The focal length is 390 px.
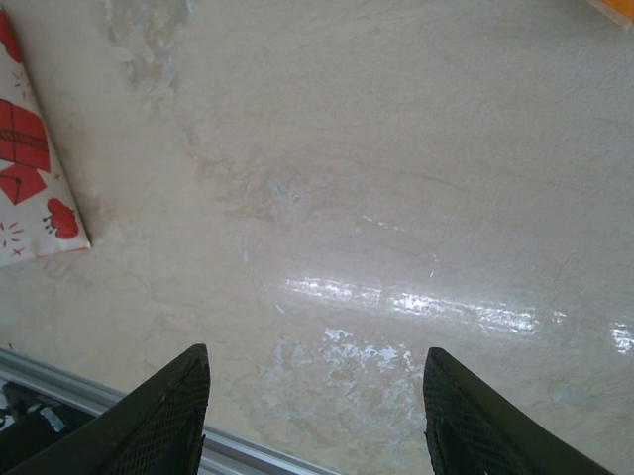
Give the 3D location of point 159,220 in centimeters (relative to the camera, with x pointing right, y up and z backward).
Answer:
(-12.0, 1.2, -30.3)

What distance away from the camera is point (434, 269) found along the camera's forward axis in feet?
0.719

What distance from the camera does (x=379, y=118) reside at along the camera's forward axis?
8.11 inches

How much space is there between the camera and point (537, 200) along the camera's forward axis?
186 millimetres

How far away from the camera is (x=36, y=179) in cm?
30.1

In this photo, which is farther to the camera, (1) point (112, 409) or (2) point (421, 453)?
(2) point (421, 453)

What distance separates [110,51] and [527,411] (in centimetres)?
35.5

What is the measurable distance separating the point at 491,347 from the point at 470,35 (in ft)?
0.535

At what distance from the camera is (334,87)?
0.693 ft

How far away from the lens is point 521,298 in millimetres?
203

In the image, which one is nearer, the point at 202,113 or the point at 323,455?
the point at 202,113

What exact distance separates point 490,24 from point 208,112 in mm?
168

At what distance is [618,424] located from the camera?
20.2cm

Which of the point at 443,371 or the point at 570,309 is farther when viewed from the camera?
the point at 570,309

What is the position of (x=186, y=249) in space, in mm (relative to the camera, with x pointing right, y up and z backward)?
(-99, -11, -300)

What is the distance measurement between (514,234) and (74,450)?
197 mm

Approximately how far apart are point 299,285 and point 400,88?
0.454ft

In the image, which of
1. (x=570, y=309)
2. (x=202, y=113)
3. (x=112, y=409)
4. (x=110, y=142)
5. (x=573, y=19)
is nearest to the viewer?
(x=112, y=409)

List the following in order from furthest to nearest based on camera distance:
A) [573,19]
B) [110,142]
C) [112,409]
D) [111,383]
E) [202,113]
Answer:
[111,383] → [110,142] → [202,113] → [573,19] → [112,409]

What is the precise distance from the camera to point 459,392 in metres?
0.072

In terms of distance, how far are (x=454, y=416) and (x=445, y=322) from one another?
0.527 ft

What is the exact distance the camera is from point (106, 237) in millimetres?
339

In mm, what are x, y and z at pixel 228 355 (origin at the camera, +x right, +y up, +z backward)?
(-71, -99, -319)
